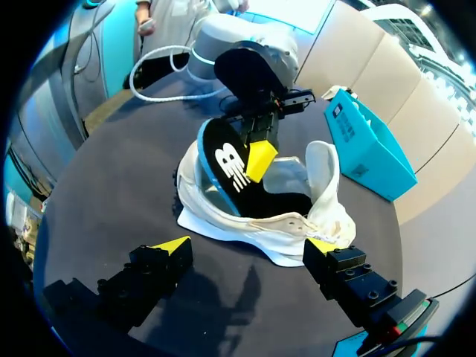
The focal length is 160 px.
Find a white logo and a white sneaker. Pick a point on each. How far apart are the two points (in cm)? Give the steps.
White logo: pixel (228, 159), depth ≈ 13.6 cm
White sneaker: pixel (281, 232), depth ≈ 14.8 cm
Offset in the image plane ≈ 8.6 cm
Depth offset = 14.8 − 13.6 = 1.2 cm
Distance = √(offset in the image plane² + depth offset²) = √(8.6² + 1.2²) = 8.7 cm
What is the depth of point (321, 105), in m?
0.62
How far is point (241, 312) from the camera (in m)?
0.16
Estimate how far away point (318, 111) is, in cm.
56.3
